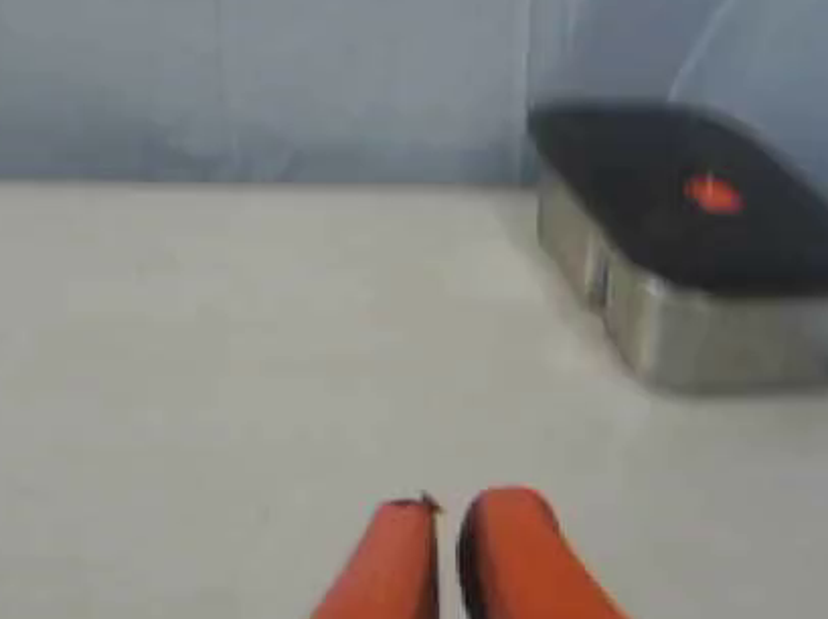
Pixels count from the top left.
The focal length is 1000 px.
Give me the side offset to the box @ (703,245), measured from the fingertips.
12.8cm right

From the camera, how far is the box?
50.0cm

